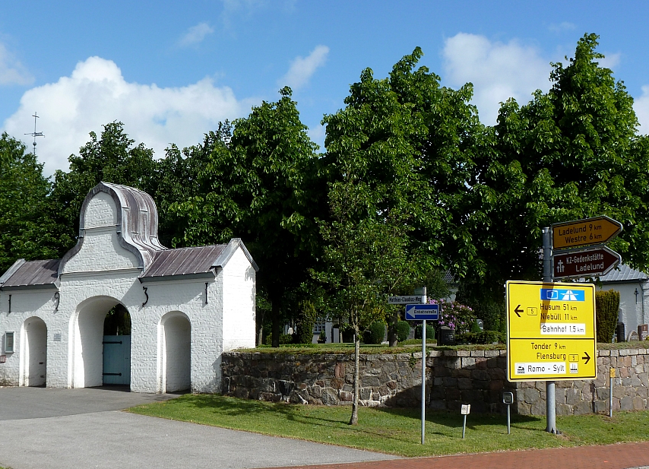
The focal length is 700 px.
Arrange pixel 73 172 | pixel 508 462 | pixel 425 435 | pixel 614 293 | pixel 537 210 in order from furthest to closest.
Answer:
pixel 73 172
pixel 614 293
pixel 537 210
pixel 425 435
pixel 508 462

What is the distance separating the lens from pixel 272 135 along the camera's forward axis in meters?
25.9

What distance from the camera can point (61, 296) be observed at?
24186mm

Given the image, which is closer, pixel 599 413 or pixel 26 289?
pixel 599 413

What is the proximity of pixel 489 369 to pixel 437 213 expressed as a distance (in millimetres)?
7048

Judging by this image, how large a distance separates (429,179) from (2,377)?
55.2 ft

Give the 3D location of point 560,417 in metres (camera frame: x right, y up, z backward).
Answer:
(5.70, -4.43, -16.94)

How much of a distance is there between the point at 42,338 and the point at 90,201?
18.7 feet

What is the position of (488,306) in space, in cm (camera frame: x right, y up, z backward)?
(1120, -494, -4808)

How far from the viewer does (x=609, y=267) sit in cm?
1406

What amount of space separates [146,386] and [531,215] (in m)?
13.2

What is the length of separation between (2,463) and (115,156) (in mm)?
22479

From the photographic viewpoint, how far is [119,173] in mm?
31264

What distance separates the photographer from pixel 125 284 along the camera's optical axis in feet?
75.2

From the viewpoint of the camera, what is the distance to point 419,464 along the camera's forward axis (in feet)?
39.6

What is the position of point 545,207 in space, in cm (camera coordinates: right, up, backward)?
(682, 84, -2177)

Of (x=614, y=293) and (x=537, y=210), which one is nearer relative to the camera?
(x=537, y=210)

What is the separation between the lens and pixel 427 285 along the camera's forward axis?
4665 cm

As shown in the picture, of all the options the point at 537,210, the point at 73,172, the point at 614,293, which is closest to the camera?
the point at 537,210

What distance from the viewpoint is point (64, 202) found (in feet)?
103

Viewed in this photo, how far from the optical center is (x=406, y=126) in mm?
23551

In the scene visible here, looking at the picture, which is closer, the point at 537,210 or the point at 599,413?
the point at 599,413

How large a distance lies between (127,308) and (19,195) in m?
12.7
